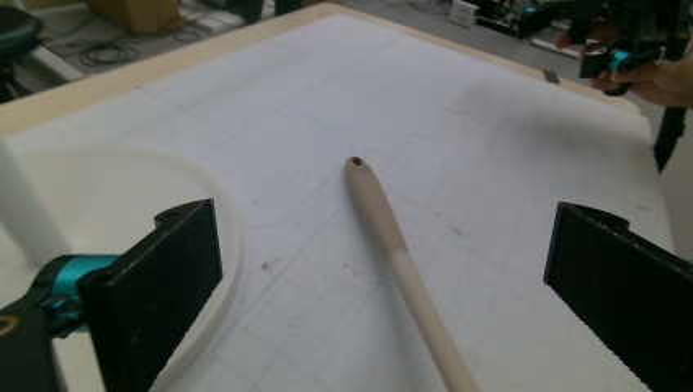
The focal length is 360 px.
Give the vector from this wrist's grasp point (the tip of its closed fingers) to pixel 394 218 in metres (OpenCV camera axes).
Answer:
(0.025, 0.008, 0.141)

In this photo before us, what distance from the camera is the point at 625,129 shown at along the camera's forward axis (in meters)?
0.452

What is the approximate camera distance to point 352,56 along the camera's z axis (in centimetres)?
49.5

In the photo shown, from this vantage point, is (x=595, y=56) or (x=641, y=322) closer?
(x=641, y=322)

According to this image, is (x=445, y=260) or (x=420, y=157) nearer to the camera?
(x=445, y=260)

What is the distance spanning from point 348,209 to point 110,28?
2.269 metres

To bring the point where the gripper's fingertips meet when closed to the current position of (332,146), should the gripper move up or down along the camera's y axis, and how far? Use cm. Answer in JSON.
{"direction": "up", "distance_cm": 5.4}

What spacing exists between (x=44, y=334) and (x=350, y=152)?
0.288 metres

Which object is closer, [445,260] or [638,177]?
[445,260]

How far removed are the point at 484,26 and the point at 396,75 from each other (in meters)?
2.912

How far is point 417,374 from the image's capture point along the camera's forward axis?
0.632 feet

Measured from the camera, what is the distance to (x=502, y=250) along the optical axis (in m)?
0.267

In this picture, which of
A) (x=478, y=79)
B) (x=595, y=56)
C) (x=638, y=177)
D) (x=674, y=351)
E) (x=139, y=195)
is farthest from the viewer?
(x=478, y=79)

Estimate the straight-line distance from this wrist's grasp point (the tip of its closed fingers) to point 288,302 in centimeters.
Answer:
12.3

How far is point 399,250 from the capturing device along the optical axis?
0.230 meters

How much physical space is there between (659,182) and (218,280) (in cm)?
45.9

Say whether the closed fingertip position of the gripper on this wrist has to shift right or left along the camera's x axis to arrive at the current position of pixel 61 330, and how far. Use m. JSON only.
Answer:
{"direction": "left", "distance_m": 0.061}

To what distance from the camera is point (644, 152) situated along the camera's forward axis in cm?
41.5

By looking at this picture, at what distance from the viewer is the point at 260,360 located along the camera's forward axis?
18.7 centimetres

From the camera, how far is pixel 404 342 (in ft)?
0.674

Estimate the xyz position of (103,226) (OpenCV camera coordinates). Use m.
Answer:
(-0.153, 0.019, 0.222)

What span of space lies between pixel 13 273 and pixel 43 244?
23mm

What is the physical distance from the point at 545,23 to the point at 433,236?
0.276m

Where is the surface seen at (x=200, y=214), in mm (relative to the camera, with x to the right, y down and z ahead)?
(-34, 4, 83)

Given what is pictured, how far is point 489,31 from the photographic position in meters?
2.822

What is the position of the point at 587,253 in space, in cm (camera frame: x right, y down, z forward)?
(5.4, 1.3, 7.9)

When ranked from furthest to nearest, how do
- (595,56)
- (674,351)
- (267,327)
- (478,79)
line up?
(478,79), (595,56), (267,327), (674,351)
